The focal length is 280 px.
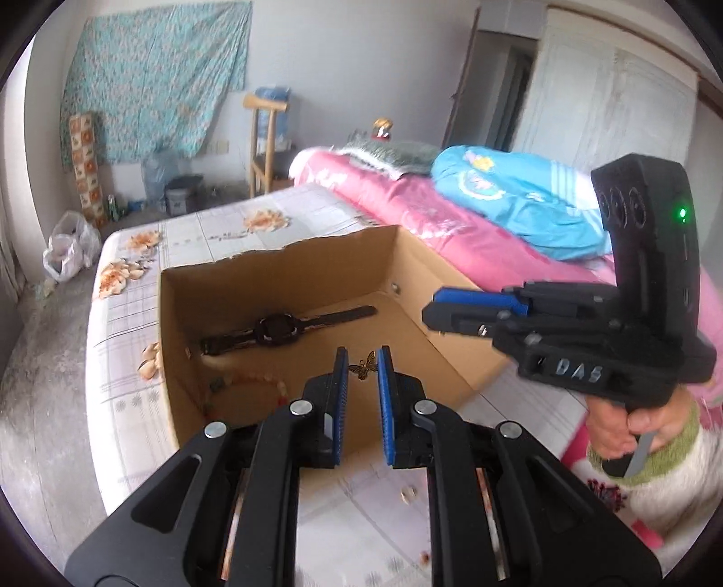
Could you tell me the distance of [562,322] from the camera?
0.336 ft

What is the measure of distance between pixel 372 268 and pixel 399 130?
252.3 cm

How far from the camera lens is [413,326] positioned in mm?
375

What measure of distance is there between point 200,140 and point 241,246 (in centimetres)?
160.0

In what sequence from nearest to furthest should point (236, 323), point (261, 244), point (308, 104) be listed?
point (236, 323) < point (261, 244) < point (308, 104)

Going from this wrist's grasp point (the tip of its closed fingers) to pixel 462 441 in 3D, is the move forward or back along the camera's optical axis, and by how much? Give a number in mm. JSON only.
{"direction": "back", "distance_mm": 69}

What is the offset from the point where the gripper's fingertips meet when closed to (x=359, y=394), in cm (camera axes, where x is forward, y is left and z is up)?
(15.3, 0.4, -8.1)

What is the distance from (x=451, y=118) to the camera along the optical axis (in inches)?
80.94

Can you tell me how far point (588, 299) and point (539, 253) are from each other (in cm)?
57.6

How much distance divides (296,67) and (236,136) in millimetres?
675

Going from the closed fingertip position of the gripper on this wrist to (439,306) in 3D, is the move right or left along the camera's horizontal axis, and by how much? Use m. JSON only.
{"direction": "right", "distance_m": 0.043}

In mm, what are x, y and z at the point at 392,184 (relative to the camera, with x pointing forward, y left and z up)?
(710, -76, 277)

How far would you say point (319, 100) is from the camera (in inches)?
70.35

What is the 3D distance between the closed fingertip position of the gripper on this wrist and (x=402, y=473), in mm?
174

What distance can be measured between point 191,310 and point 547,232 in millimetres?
769

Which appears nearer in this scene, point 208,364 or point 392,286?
point 208,364

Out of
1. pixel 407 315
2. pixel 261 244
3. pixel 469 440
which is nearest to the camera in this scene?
pixel 469 440

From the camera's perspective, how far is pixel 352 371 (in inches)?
11.94

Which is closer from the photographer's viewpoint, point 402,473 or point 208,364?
point 402,473

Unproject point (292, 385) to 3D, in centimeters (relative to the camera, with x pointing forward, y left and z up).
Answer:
(27.7, 7.6, -10.5)

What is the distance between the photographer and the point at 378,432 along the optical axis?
252 millimetres

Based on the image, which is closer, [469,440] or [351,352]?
[469,440]

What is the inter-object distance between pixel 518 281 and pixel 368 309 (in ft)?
0.950

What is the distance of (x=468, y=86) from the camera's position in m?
2.359

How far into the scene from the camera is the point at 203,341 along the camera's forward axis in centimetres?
28.7

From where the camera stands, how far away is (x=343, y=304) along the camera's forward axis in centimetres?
38.4

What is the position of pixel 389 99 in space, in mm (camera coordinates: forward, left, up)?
(2095, -231, 1704)
